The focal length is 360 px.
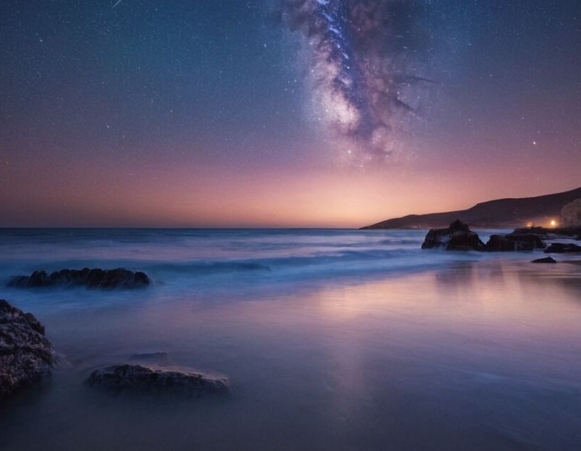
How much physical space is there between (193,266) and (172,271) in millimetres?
1632

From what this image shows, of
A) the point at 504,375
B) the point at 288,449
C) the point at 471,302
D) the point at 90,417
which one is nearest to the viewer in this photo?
the point at 288,449

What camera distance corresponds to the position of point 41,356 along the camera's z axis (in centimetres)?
369

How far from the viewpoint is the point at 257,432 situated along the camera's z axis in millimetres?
2468

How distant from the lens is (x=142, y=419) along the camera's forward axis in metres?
2.65

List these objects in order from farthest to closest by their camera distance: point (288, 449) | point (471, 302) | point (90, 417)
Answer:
point (471, 302), point (90, 417), point (288, 449)

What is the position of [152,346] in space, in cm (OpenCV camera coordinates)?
(-172, 153, 465)

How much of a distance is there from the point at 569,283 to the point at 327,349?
7979 mm

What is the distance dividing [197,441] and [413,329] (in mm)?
3666

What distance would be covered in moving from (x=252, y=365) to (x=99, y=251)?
26353 mm

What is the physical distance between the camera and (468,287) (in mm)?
9002

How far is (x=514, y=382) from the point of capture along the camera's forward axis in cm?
319

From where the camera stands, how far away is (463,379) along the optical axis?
10.9ft

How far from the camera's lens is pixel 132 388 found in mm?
3082

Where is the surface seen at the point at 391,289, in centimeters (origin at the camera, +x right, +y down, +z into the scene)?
(266, 168, 945)

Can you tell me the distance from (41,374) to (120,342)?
1.32m

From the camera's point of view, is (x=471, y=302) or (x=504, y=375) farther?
(x=471, y=302)

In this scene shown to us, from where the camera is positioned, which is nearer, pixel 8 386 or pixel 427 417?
pixel 427 417

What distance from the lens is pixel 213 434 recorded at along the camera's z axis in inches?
96.1

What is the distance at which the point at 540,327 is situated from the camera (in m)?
4.93

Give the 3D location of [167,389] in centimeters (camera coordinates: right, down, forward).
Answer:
(-100, 135, 303)

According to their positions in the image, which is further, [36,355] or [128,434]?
[36,355]

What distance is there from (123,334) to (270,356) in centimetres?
239
